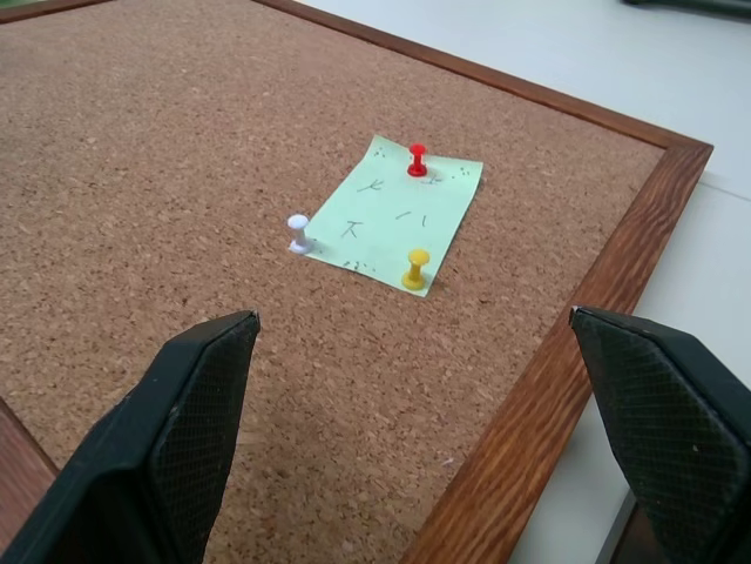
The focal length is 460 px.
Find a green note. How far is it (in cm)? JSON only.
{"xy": [394, 214], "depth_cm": 17.4}
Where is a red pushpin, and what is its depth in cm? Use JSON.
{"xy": [415, 159], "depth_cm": 19.2}
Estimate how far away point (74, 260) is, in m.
0.150
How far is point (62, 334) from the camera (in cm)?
13.0
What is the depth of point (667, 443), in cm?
7.0
